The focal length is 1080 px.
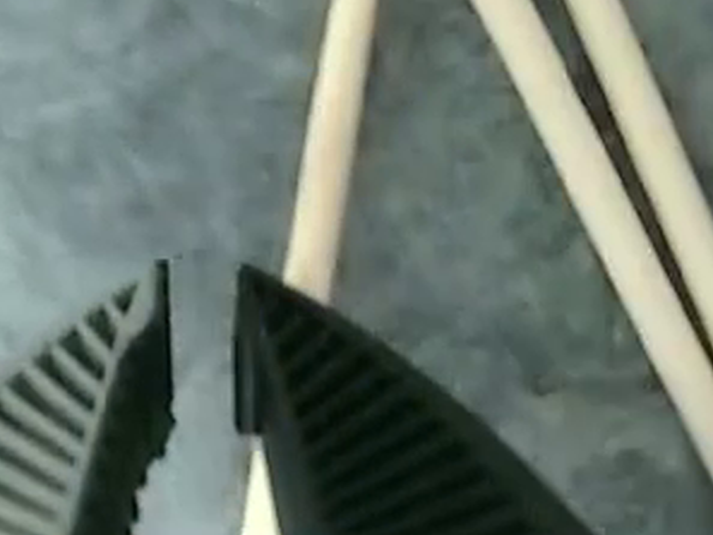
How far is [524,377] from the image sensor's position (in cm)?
14.0

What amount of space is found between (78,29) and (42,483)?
6.0 cm

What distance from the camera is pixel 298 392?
108 millimetres

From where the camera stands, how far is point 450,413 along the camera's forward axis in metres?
0.10

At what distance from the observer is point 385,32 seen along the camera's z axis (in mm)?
131

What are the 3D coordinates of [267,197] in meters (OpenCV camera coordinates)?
(-0.011, -0.009, 0.134)

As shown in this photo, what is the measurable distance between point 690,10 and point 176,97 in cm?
6.4

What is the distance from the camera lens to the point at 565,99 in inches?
5.16

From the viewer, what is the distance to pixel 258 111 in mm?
132

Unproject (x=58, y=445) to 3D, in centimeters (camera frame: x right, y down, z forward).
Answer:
(-2.6, 1.6, 9.7)

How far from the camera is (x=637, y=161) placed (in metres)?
0.13

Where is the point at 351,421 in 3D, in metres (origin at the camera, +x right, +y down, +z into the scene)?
(-0.001, 0.014, 0.104)

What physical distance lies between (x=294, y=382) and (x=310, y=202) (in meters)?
0.03

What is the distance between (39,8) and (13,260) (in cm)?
3.2

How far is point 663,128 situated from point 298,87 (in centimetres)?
4.4

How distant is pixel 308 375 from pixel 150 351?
0.02 meters

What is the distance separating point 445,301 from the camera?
13.8 centimetres

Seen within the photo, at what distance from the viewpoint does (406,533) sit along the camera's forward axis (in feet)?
0.30
